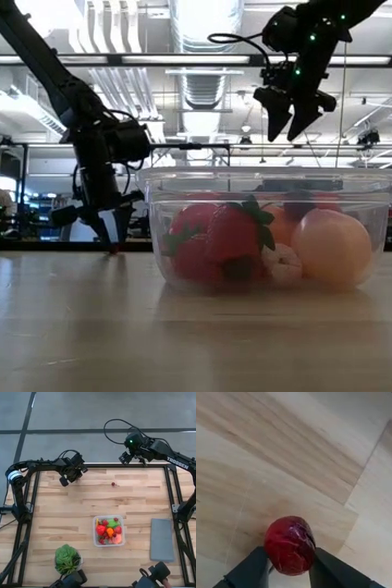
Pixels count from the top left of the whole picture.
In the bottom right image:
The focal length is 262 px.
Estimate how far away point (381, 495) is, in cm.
12.3
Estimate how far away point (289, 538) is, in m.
0.10
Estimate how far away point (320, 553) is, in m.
0.10
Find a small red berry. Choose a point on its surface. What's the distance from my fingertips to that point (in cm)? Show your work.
Where the fingertips would meet: pixel (289, 558), depth ≈ 11.0 cm
Small red berry: pixel (289, 544), depth ≈ 10.0 cm
Forward = object depth − fingertip depth = 10.0 − 11.0 = -1.0 cm
Right of the fingertips ≈ -0.1 cm
Down from the fingertips ≈ -0.7 cm
Total distance = √(forward² + right² + down²) = √((-1.0)² + (-0.1)² + (-0.7)²) = 1.2 cm
